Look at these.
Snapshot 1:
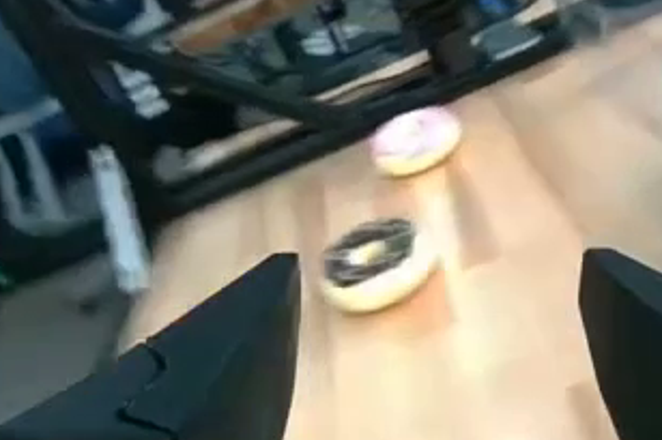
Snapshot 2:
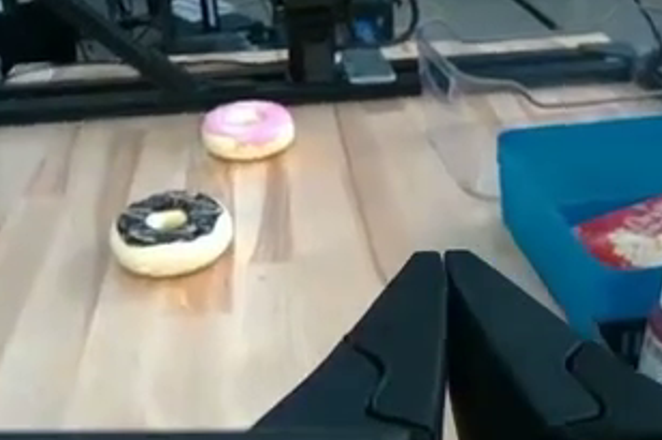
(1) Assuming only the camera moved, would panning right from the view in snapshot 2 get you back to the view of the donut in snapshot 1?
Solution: No
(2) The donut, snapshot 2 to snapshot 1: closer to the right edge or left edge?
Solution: Right edge
